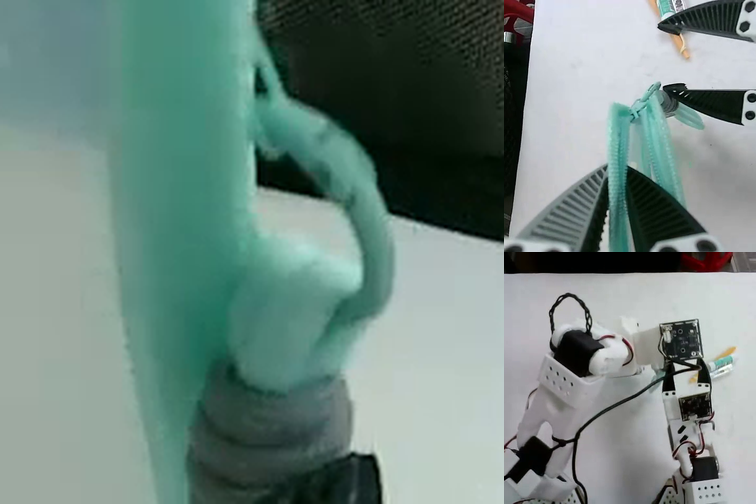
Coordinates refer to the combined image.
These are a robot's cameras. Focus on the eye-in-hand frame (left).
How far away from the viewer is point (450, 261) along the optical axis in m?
0.459

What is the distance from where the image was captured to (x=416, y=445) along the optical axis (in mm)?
355

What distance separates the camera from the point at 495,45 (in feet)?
2.111

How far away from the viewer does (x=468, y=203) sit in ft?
2.278

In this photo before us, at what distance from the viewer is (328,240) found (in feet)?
1.520

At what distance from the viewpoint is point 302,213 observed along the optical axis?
1.575ft

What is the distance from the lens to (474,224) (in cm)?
70.3
